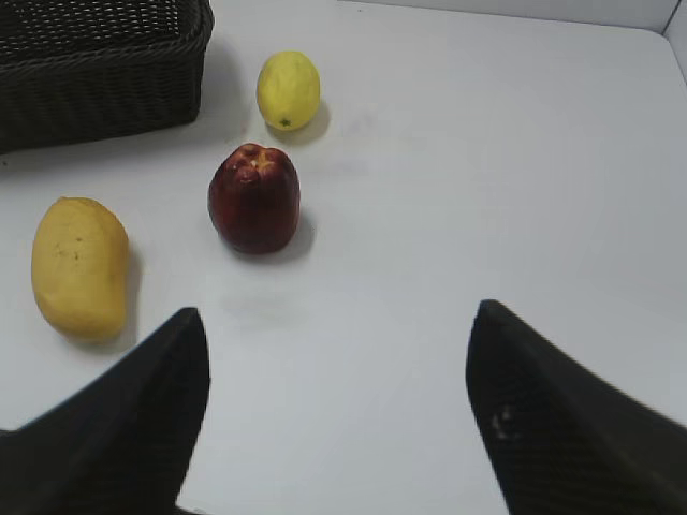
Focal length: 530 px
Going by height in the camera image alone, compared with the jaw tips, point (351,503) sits lower.
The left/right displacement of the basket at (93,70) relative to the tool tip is 181 mm to the left.
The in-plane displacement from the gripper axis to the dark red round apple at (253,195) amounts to 56 mm to the left and 51 mm down.
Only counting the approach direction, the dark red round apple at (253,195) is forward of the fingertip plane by 247 mm.
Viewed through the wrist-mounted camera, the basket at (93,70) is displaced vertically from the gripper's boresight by 23 mm up.
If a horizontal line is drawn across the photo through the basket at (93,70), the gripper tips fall below it.
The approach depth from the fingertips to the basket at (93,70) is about 325 mm.
